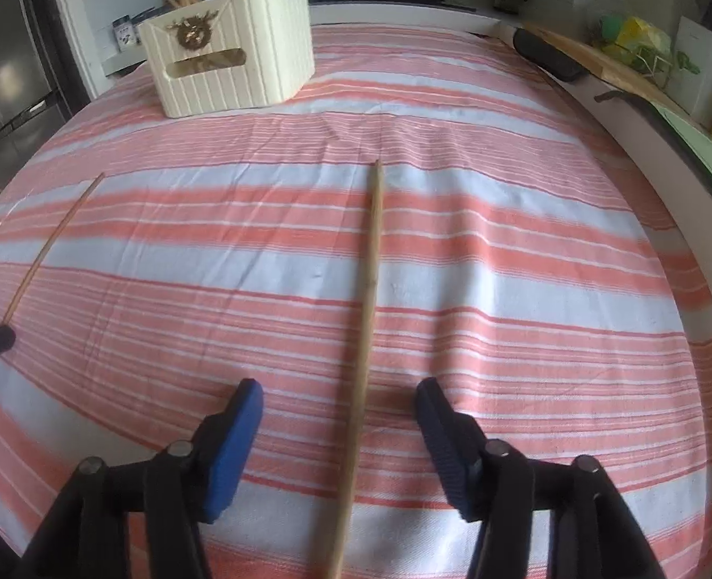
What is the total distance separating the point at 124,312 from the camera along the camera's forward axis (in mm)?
142

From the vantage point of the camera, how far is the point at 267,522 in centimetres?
9.0

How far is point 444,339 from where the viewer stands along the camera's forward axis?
0.432 feet

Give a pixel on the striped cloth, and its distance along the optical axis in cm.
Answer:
(530, 270), 15.4 cm

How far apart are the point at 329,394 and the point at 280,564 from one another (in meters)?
0.069

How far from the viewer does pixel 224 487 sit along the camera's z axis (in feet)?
0.213

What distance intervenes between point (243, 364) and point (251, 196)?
0.110 metres

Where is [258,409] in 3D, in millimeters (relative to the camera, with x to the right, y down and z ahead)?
(-34, 42, 105)

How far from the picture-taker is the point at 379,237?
0.168 m

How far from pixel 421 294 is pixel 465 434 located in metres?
0.079

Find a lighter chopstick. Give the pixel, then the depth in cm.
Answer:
[367, 323], 13.9 cm

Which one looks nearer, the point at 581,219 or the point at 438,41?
the point at 581,219

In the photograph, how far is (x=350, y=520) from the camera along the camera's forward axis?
9.1 cm

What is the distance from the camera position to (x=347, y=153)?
0.214 m

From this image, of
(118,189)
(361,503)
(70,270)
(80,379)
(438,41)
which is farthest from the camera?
(438,41)

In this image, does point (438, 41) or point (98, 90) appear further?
point (98, 90)

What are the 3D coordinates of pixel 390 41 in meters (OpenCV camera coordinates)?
(0.064, -0.411, 0.426)

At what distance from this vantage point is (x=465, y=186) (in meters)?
0.190

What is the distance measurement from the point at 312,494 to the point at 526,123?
1.083 ft
